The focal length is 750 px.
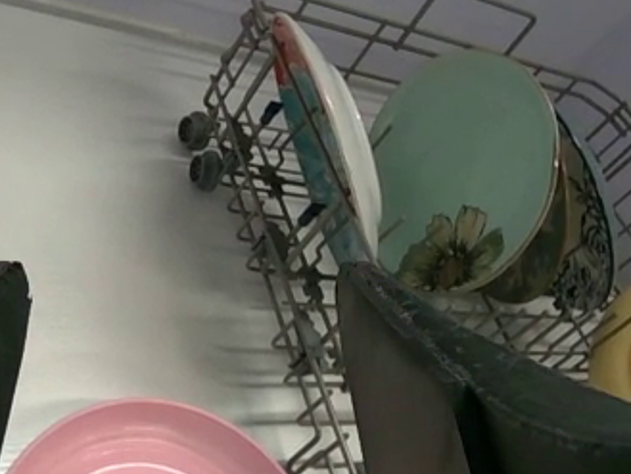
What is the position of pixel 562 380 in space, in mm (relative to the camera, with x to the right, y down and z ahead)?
(28, 16, 93)

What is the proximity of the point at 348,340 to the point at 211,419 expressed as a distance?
32.8 centimetres

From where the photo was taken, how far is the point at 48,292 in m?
0.493

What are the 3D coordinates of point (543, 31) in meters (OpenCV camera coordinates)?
(0.280, -0.256, 0.963)

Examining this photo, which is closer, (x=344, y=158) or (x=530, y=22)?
(x=344, y=158)

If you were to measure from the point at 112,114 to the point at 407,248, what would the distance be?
27.6 centimetres

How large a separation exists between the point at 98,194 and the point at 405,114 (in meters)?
0.266

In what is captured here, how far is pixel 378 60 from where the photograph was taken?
89.7 centimetres

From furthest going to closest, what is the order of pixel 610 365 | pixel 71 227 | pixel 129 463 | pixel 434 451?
pixel 610 365 → pixel 71 227 → pixel 129 463 → pixel 434 451

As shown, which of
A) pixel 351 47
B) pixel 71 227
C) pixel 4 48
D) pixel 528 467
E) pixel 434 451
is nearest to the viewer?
pixel 528 467

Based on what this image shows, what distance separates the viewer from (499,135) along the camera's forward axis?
57.9 cm

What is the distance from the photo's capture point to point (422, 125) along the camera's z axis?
632 mm

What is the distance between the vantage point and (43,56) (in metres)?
0.632

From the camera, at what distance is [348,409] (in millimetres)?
577

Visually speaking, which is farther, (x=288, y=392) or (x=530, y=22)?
(x=530, y=22)

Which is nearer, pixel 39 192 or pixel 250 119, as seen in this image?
pixel 39 192

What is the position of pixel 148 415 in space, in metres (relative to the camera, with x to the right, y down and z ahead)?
(-0.099, 0.105, 0.440)

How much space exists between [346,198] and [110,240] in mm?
192

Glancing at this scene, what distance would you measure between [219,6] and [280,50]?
257 mm

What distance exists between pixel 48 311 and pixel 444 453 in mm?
441

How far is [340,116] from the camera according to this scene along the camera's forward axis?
0.451m

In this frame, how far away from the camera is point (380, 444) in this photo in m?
0.118

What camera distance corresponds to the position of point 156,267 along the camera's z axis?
55.9 centimetres
